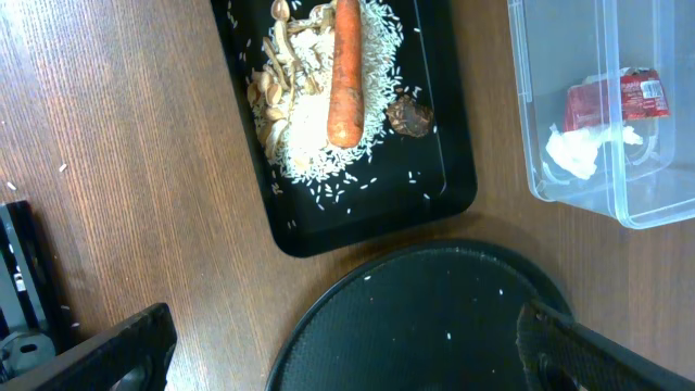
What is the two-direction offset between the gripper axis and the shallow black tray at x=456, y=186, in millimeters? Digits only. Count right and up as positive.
(105, -70)
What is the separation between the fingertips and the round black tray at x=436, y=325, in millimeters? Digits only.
310
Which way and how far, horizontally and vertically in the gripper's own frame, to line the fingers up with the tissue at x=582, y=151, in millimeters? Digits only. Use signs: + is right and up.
(216, -33)
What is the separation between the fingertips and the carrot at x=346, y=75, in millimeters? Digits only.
223
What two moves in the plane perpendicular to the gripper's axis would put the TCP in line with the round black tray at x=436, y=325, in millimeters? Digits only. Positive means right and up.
(93, -214)
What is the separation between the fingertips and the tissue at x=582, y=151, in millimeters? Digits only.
324
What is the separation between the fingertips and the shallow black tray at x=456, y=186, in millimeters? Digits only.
275
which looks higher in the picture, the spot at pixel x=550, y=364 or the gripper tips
the gripper tips
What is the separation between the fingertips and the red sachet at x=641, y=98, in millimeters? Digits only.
419
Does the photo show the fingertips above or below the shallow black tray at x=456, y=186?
below
